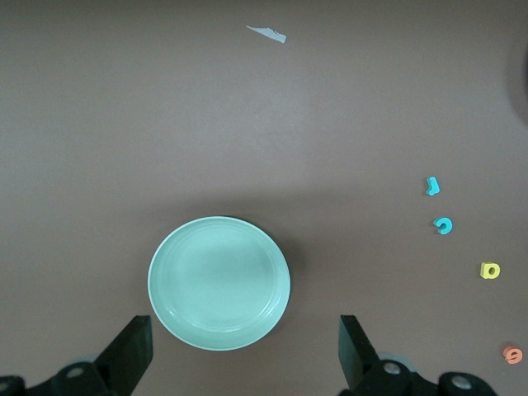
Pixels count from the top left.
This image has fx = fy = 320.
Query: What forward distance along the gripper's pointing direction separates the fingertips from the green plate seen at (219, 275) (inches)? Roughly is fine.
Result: 12
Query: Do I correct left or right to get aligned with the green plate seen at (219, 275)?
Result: left
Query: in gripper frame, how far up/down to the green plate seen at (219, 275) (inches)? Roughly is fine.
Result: down: 3
